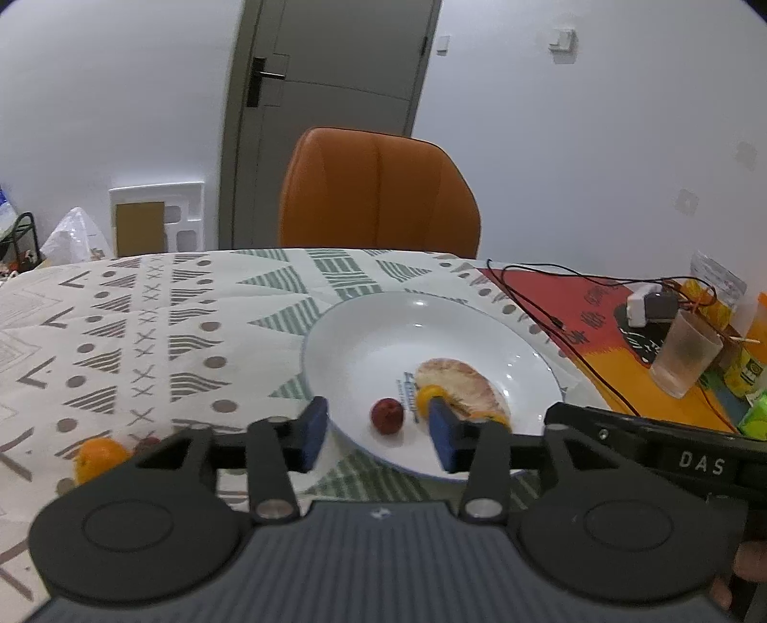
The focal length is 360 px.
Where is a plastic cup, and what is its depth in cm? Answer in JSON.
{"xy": [675, 368], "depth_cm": 35.8}
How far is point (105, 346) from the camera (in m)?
0.244
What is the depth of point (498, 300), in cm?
43.0
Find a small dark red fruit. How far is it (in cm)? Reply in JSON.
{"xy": [387, 414], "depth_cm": 23.4}
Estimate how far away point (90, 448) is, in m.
0.141
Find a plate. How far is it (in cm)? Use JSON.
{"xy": [363, 351], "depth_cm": 30.1}
